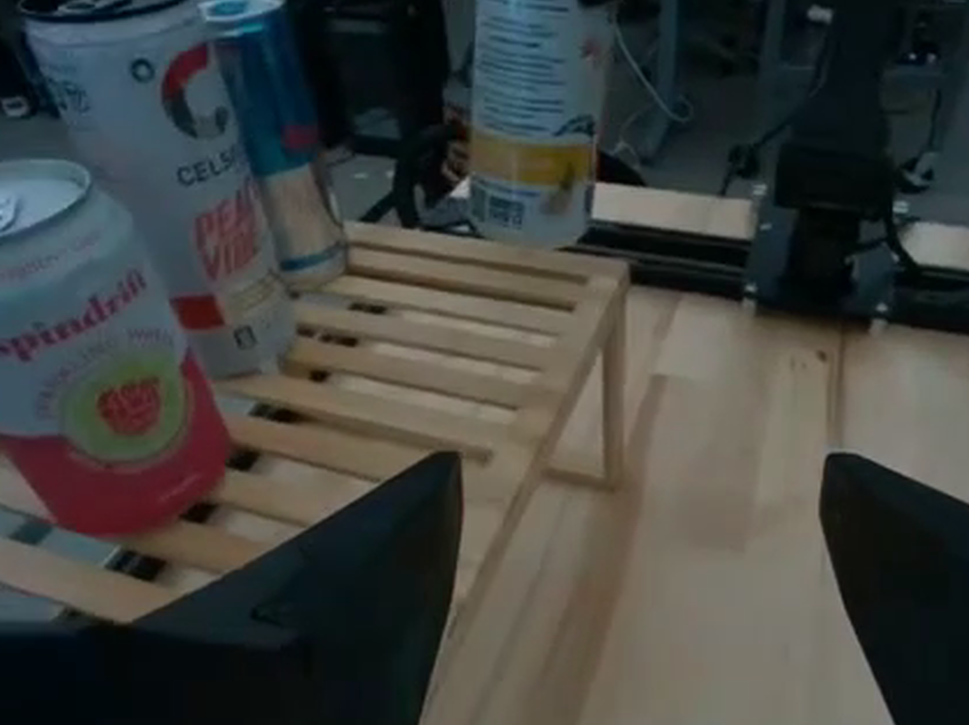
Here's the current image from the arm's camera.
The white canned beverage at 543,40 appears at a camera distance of 29 cm.
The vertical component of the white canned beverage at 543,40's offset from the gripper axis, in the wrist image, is 7 cm up.
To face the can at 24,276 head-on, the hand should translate 16 cm to the left and 1 cm up.
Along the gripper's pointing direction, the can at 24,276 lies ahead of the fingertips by 10 cm.
